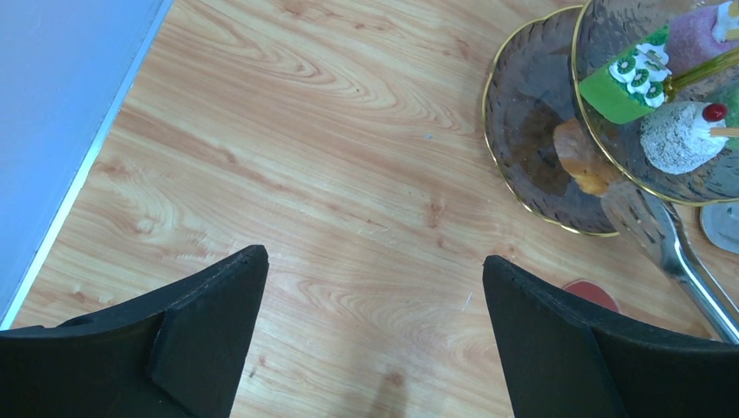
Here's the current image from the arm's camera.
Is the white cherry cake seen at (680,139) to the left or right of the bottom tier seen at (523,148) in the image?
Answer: Right.
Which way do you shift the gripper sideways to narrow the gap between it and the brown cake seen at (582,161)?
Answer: Right.
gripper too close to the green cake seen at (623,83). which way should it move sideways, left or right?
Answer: Left.
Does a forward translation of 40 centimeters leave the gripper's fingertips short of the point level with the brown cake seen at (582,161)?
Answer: No.
